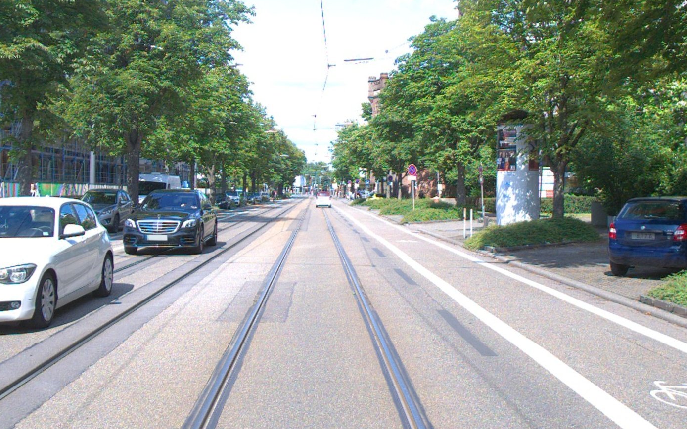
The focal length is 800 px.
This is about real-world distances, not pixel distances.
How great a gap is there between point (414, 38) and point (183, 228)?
30.3 metres

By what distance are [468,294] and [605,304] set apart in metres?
2.01

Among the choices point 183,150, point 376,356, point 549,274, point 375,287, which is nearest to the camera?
point 376,356

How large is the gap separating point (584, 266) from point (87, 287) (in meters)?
11.2

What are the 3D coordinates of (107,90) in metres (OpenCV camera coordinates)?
(-9.85, -4.95, 32.89)

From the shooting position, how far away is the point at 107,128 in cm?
3454

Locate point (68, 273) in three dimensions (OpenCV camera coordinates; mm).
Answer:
(-3288, 669, 9473)

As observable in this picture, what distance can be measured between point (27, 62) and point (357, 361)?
56.9ft

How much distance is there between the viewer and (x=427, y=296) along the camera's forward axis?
39.3ft

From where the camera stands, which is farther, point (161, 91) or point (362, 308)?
point (161, 91)

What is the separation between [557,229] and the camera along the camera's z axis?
84.1 ft

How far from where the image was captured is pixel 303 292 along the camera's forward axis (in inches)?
479

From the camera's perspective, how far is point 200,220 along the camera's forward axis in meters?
19.7

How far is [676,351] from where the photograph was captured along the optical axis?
27.0 feet

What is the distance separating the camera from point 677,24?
701 inches

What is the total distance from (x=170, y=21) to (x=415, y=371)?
1345 inches

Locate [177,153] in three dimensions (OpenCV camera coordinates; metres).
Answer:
(-11.29, -3.93, 53.92)

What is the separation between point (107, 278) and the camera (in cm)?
1127

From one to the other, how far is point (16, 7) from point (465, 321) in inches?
645

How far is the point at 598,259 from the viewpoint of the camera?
19.4 m

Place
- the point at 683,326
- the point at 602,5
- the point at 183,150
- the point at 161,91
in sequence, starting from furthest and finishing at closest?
the point at 183,150, the point at 161,91, the point at 602,5, the point at 683,326

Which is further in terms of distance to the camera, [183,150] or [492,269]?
[183,150]
